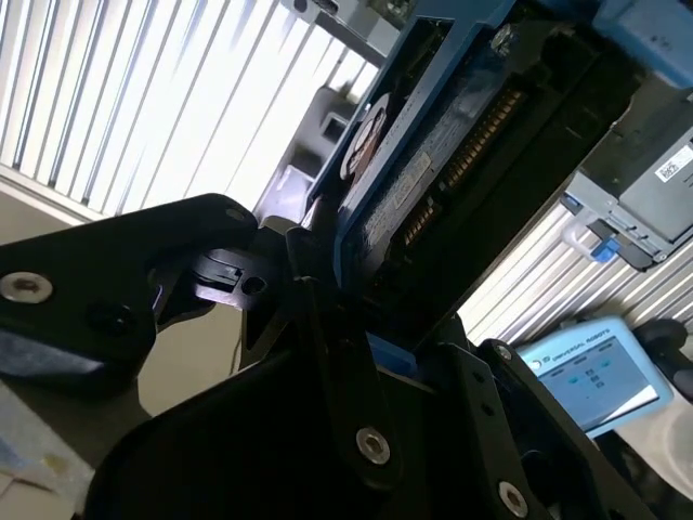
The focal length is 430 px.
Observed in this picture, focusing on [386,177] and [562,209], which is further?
[562,209]

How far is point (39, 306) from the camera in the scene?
63 mm

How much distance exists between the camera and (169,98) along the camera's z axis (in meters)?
0.46

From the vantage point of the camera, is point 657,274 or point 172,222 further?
point 657,274

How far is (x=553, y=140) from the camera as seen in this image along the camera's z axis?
3.48 inches

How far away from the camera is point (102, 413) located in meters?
0.06

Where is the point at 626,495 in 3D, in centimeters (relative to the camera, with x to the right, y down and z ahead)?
(5.7, 4.8, 8.6)

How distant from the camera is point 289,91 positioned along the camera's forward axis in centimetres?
44.8

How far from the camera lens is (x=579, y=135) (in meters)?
0.09

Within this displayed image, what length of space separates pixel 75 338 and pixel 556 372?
25.39 inches

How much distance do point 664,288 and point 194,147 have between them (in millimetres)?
621

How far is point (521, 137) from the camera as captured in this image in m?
0.09

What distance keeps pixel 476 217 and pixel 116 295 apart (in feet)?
0.25

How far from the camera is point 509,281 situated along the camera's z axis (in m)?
0.55

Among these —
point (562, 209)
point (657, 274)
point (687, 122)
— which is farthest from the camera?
point (657, 274)

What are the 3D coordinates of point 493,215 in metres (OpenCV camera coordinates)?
(0.034, -0.010, 0.097)

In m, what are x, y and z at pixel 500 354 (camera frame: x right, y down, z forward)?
(0.044, 0.027, 0.119)

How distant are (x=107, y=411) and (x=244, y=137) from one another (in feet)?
1.46

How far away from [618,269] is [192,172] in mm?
540

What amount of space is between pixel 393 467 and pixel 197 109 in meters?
0.47

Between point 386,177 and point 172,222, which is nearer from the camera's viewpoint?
point 172,222

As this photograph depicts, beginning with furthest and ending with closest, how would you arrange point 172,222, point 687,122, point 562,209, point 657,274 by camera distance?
point 657,274
point 562,209
point 687,122
point 172,222

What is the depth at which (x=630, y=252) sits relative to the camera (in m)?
0.37
